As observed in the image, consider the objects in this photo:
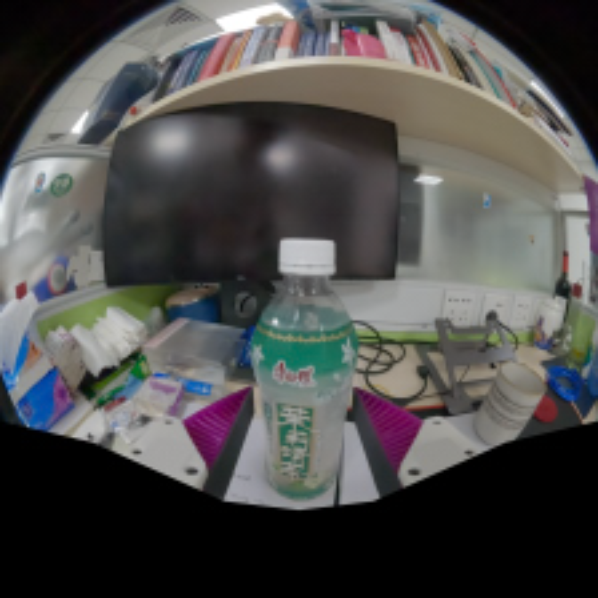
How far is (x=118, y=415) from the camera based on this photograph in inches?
7.82

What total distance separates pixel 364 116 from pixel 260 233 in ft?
0.97

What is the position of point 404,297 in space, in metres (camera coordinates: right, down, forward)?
(0.218, -0.001, 0.453)

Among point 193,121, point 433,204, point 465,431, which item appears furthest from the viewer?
point 433,204

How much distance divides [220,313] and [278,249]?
210 mm

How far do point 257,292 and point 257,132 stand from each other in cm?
29.6

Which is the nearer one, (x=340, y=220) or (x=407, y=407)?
(x=407, y=407)

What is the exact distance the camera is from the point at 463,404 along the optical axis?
24.8 centimetres

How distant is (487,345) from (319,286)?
0.52 meters

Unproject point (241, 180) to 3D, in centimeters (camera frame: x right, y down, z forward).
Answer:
(-9.1, -18.5, 32.7)

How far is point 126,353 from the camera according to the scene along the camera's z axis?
28.6 centimetres

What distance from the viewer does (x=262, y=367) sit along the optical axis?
0.12 metres

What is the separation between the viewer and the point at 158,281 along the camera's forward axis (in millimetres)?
349

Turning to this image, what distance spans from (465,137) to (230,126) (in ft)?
1.50

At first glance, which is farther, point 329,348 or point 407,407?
point 407,407

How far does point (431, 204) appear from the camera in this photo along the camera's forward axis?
0.42 metres

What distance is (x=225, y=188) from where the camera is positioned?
32.7cm

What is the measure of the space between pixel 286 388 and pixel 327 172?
13.49 inches

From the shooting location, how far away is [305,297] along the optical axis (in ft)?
0.40

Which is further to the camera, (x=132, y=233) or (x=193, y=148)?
(x=132, y=233)

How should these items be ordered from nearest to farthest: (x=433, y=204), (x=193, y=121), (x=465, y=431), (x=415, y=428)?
1. (x=415, y=428)
2. (x=465, y=431)
3. (x=193, y=121)
4. (x=433, y=204)

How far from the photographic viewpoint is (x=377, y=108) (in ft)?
0.94

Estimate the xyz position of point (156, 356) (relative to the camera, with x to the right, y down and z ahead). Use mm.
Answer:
(-230, 93, 314)
